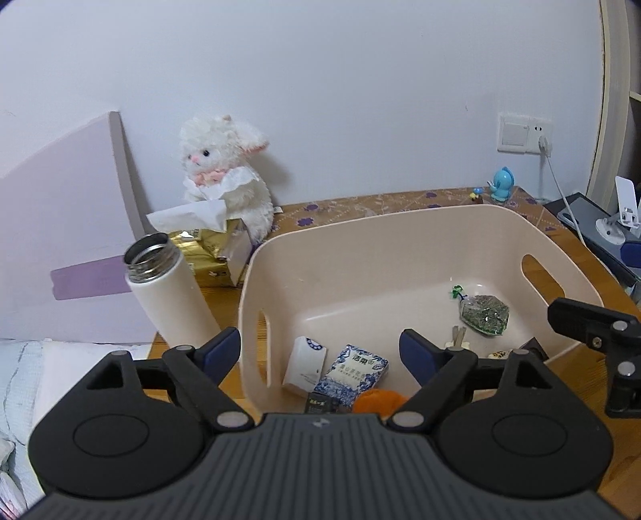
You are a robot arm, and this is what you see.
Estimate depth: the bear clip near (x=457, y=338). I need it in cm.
30.5
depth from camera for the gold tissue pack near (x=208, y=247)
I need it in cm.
41.2
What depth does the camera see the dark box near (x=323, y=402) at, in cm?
23.3
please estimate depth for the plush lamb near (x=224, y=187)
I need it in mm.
436
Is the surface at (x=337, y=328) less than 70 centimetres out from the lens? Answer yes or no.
yes
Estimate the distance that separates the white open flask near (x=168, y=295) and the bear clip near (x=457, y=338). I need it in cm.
30.4
